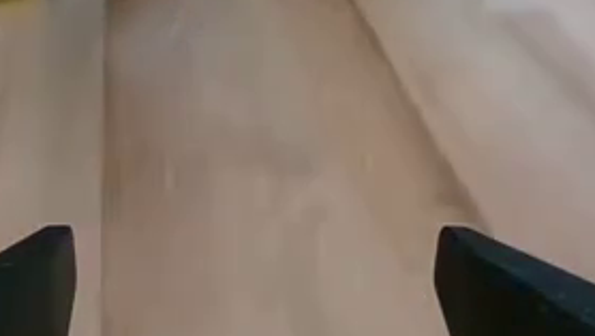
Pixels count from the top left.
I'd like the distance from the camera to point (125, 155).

I'd estimate 11.3 in.

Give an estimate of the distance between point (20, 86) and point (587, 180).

~9.9 in

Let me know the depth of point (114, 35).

14.2 in.

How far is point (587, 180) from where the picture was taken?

It's about 11.0 in away.

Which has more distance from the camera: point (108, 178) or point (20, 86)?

Probably point (20, 86).

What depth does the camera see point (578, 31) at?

14.2 in.

